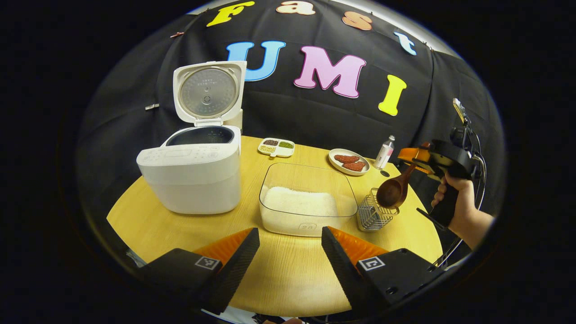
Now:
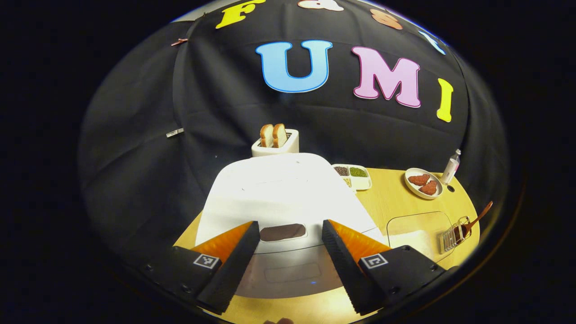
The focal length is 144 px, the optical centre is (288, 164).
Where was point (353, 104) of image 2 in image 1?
[293, 92]
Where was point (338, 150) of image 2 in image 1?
[274, 129]
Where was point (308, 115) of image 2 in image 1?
[255, 99]
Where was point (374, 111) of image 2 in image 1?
[310, 99]
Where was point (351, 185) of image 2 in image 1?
[273, 151]
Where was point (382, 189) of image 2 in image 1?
[303, 159]
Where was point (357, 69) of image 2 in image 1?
[300, 64]
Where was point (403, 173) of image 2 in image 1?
[330, 151]
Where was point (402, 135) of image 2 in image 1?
[336, 120]
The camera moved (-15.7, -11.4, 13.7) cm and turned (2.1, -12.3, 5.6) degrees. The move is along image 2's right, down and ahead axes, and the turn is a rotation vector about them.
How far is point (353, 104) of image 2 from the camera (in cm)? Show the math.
Same point in image 1: (293, 92)
Lens distortion: too large to triangulate
Depth by eye ≈ 50.0 cm
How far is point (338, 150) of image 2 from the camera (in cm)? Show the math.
Same point in image 1: (274, 129)
Lens distortion: too large to triangulate
Depth by eye ≈ 61.9 cm
